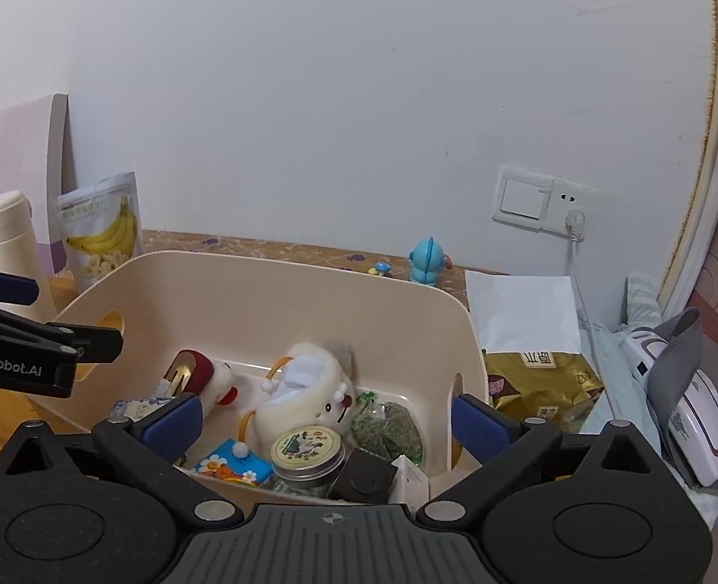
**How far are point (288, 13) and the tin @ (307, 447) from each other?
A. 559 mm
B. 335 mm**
A

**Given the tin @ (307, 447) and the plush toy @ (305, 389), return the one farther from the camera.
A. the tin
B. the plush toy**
B

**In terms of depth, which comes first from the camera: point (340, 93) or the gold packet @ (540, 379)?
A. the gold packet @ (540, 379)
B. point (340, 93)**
A

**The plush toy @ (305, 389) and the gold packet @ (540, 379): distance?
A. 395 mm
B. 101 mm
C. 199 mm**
C

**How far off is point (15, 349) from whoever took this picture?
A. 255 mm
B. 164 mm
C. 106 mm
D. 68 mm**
C

